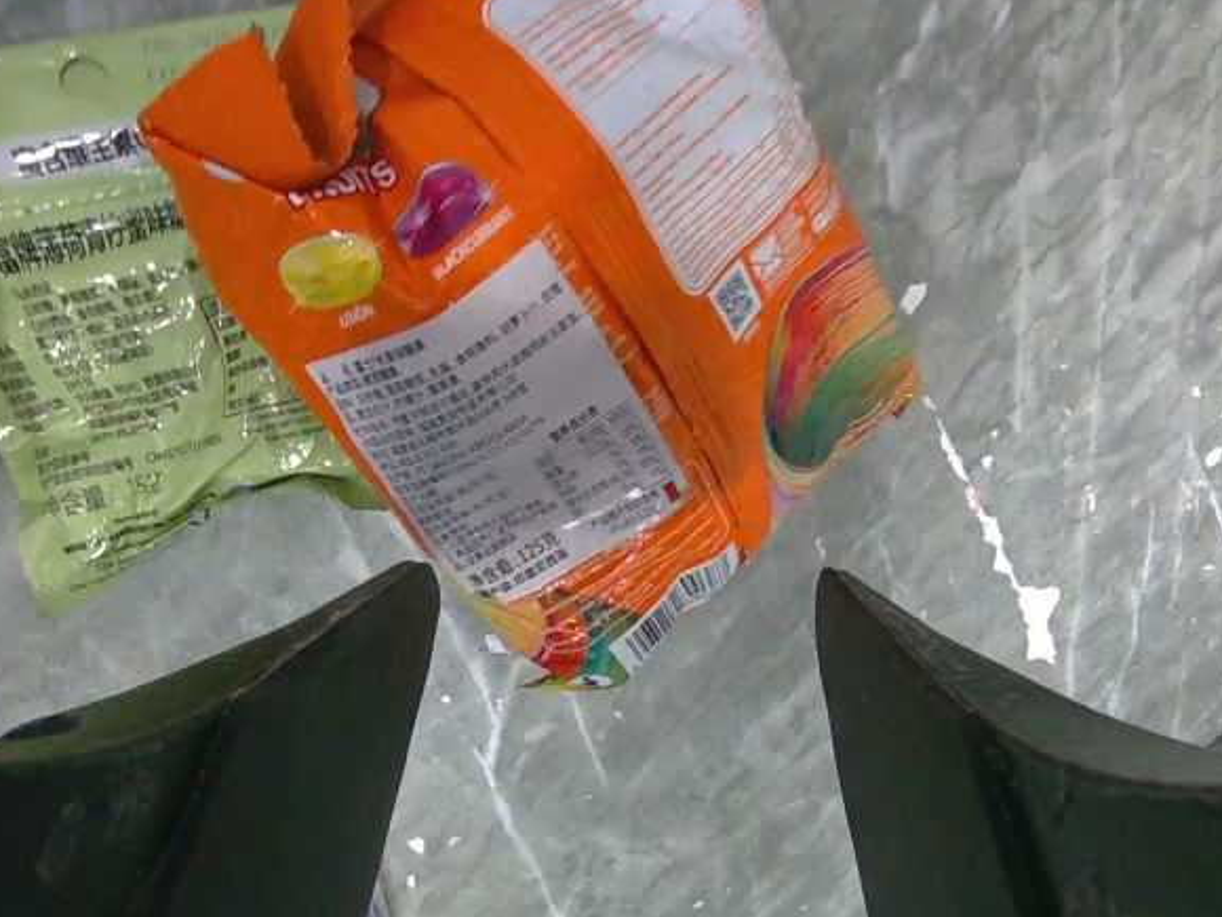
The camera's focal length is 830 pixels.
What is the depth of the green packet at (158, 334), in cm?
15.3
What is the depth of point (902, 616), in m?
0.114
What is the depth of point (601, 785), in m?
0.247
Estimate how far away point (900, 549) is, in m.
0.251
